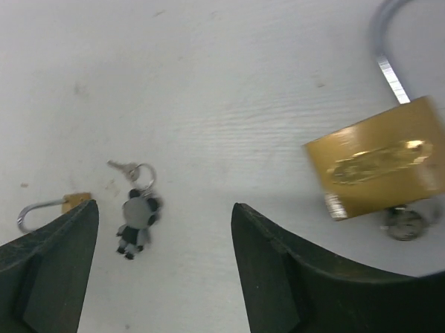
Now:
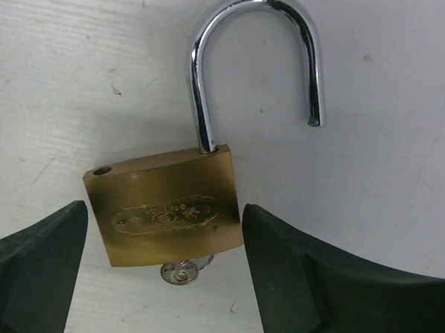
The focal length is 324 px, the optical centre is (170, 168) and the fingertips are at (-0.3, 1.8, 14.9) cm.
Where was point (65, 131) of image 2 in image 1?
[285, 122]
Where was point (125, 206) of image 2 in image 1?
[338, 159]
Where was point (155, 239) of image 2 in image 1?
[371, 185]
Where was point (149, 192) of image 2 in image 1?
[357, 143]
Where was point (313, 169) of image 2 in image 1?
out of view
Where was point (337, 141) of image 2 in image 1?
out of view
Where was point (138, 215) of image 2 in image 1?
[352, 164]
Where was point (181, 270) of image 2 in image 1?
[405, 221]
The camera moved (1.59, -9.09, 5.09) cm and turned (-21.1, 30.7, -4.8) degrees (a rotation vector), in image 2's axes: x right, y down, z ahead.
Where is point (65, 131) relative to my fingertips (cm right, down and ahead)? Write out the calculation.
Same point in image 1: (285, 122)
Lens distortion: small
Corrected for the turn = (285, 122) rotated by (21.1, -30.7, 4.8) degrees = (116, -7)
Disparity in y = -7 − 131 = -138 px
Pixels from centre = -7 − 168 = -175 px
Depth = (focal length × move down − pixels from centre × move ahead) ÷ disparity = (324 × (-9.09) − (-175) × 5.09) ÷ (-138) = (-2945.16 − (-890.75)) ÷ (-138) = -2054.41 ÷ (-138) = 14.9 cm
Right of the camera = (x − centre x) × depth ÷ focal length = (65 − 170) × 14.9 ÷ 324 = -4.8 cm
Down from the camera = (y − centre y) × depth ÷ focal length = (131 − 168) × 14.9 ÷ 324 = -1.7 cm
From the fingertips = (right, down, depth) − fingertips = (-4.8, -1.7, 14.9) − (-0.3, 1.8, 14.9) = (-4.5, -3.5, 0.0) cm
Between the fingers? no
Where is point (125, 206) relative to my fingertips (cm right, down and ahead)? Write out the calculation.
Same point in image 1: (338, 159)
Lens distortion: small
Corrected for the turn = (338, 159) rotated by (21.1, -30.7, 4.8) degrees = (160, 45)
Disparity in y = 45 − 206 = -161 px
Pixels from centre = 45 − 168 = -123 px
Depth = (focal length × move down − pixels from centre × move ahead) ÷ disparity = (324 × (-9.09) − (-123) × 5.09) ÷ (-161) = (-2945.16 − (-626.07)) ÷ (-161) = -2319.09 ÷ (-161) = 14.4 cm
Right of the camera = (x − centre x) × depth ÷ focal length = (125 − 170) × 14.4 ÷ 324 = -2.0 cm
Down from the camera = (y − centre y) × depth ÷ focal length = (206 − 168) × 14.4 ÷ 324 = 1.7 cm
From the fingertips = (right, down, depth) − fingertips = (-2.0, 1.7, 14.4) − (-0.3, 1.8, 14.9) = (-1.7, -0.1, -0.5) cm
Between the fingers? yes
